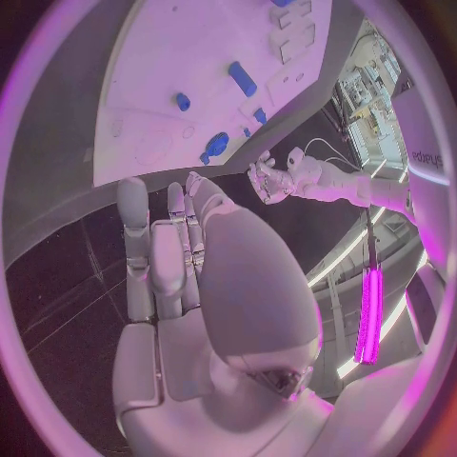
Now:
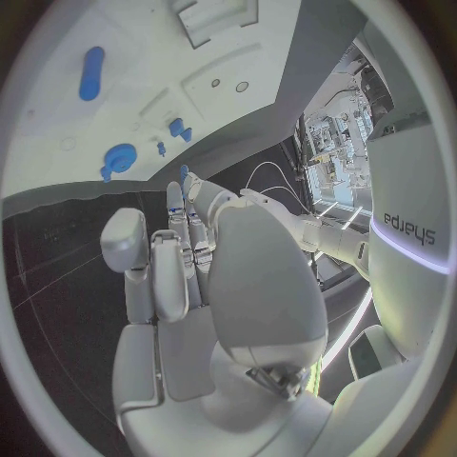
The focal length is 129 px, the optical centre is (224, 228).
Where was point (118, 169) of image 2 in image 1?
[216, 153]
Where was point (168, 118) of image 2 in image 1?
[254, 109]
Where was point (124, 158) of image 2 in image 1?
[220, 144]
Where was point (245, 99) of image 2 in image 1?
[299, 84]
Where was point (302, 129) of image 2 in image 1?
[339, 91]
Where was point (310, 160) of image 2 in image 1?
[351, 117]
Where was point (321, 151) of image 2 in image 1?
[359, 105]
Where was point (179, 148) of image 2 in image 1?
[252, 131]
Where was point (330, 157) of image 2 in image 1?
[370, 110]
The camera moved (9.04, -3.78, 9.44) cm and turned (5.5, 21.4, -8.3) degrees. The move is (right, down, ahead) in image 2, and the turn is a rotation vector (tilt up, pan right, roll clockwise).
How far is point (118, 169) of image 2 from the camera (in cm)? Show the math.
Match in image 1: (216, 153)
Lens distortion: too large to triangulate
Estimated depth ≈ 18.3 cm
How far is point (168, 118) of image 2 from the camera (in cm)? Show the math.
Match in image 1: (254, 109)
Lens distortion: too large to triangulate
Estimated depth ≈ 17.0 cm
